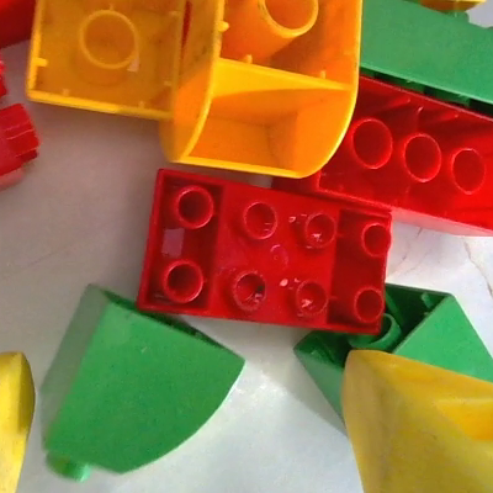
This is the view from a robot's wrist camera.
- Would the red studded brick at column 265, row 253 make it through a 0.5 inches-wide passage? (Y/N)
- N
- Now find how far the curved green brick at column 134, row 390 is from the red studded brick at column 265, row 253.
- 1.7 inches
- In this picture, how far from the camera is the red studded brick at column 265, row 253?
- 4.5 inches
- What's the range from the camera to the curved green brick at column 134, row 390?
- 3.6 inches
